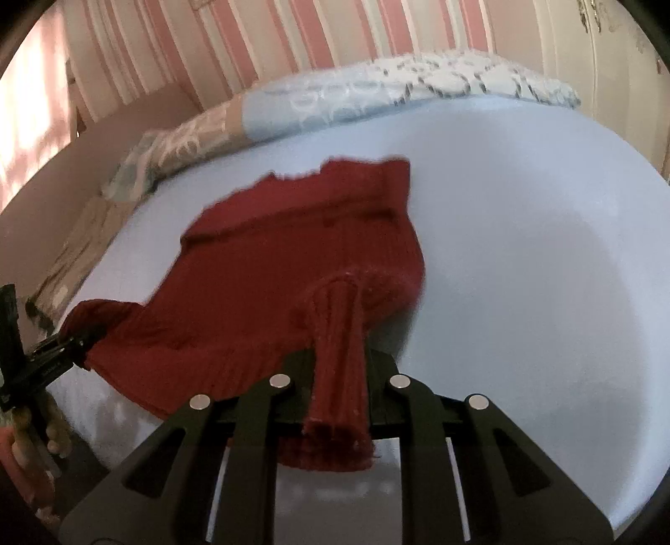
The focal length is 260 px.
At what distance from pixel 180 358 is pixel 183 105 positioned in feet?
6.62

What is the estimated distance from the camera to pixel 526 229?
0.27 meters

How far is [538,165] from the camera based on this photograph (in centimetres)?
35.3

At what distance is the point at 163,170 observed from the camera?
3.123 ft

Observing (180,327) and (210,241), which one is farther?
(210,241)

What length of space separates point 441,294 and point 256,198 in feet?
1.28

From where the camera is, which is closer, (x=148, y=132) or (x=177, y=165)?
(x=177, y=165)

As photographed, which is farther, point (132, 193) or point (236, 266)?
point (132, 193)

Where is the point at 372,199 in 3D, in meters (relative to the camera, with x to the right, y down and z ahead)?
(0.055, -0.102, 0.370)

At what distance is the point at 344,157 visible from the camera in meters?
0.54

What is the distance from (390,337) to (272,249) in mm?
208

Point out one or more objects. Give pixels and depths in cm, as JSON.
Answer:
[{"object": "sweater", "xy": [292, 260], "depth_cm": 33.2}, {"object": "blue sheet", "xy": [544, 251], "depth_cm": 24.4}]

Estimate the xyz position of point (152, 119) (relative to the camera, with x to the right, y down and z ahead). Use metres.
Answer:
(-1.199, -0.978, 1.170)

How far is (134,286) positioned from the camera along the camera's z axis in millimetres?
446

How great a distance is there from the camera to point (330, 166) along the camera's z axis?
0.49 metres

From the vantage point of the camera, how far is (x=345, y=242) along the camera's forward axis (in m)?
0.33

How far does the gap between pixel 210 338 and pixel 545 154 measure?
26.32 inches

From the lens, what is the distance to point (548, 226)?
0.26 m
